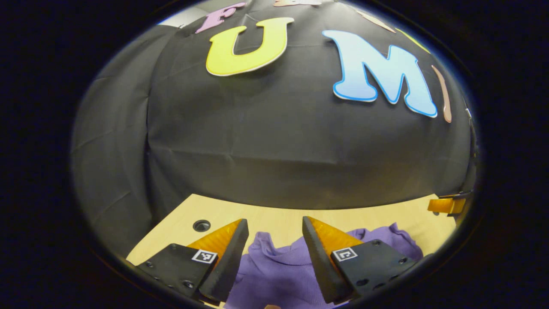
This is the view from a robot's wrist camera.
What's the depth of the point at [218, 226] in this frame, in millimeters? 321mm
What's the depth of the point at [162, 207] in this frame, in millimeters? 665mm
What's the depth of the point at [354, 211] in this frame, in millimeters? 357mm
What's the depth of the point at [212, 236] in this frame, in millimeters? 94mm
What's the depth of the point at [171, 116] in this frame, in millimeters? 451mm
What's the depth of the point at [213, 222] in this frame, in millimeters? 332mm
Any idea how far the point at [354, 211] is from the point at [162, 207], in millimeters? 1110mm
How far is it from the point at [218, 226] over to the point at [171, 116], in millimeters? 527mm
